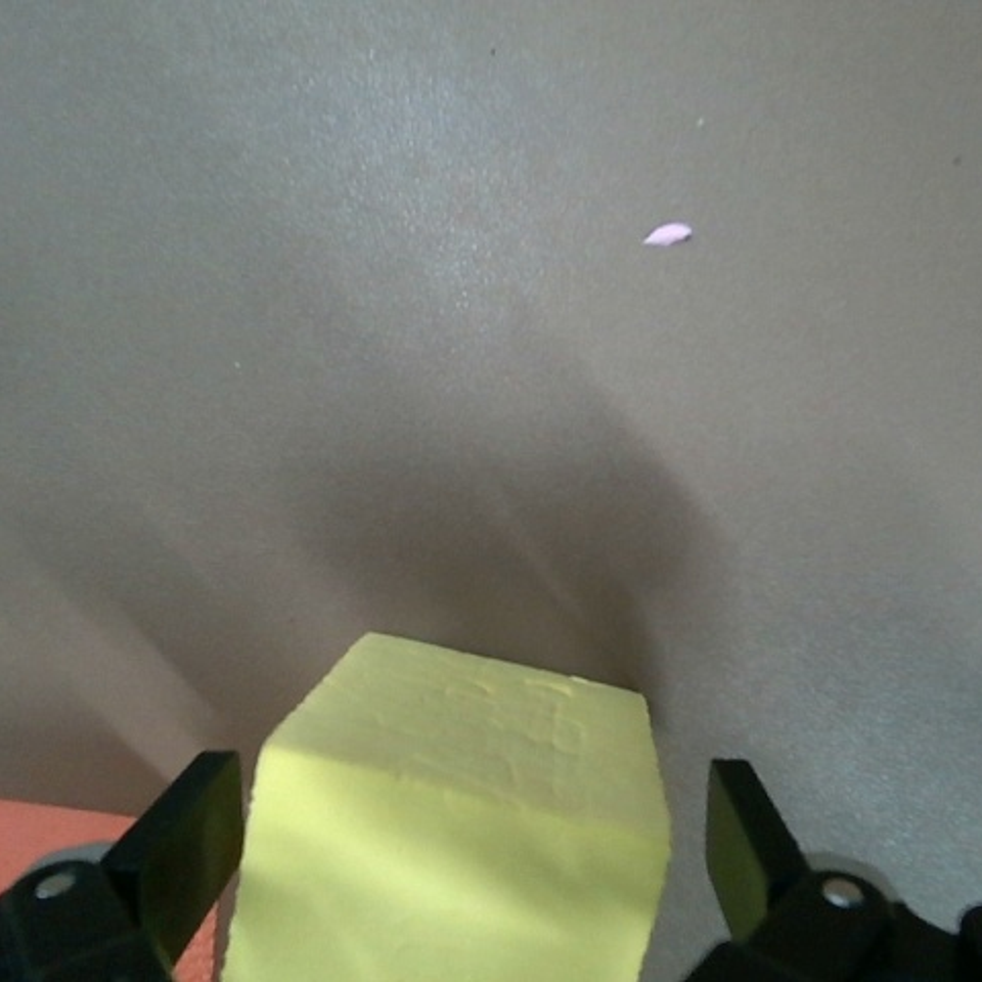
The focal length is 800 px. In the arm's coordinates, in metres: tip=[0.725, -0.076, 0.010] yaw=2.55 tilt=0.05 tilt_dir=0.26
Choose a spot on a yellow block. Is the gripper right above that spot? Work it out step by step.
Yellow block: pixel (459, 823)
Going straight down, the gripper lands at: (476, 799)
Gap right in the picture: about 0.002 m
Gap up in the picture: about 0.020 m (as if seen from straight overhead; perspective puts the point's pixel below the landing spot)
Picture right, in the arm's axes = (cos(yaw), sin(yaw)) = (cos(2.55), sin(2.55)) = (-0.830, 0.558)
Picture up, in the arm's axes = (-sin(yaw), cos(yaw)) = (-0.558, -0.830)
Move = gap right * picture right + gap up * picture up = 0.002 * (-0.830, 0.558) + 0.020 * (-0.558, -0.830) = (-0.013, -0.015) m
Target = tip + move = (0.725, -0.076) + (-0.013, -0.015) = (0.712, -0.091) m
Distance to move = sqrt((-0.013)^2 + (-0.015)^2) = 0.01985 m
Lined up (within 0.02 m)? 0.01985 < 0.02, so yes
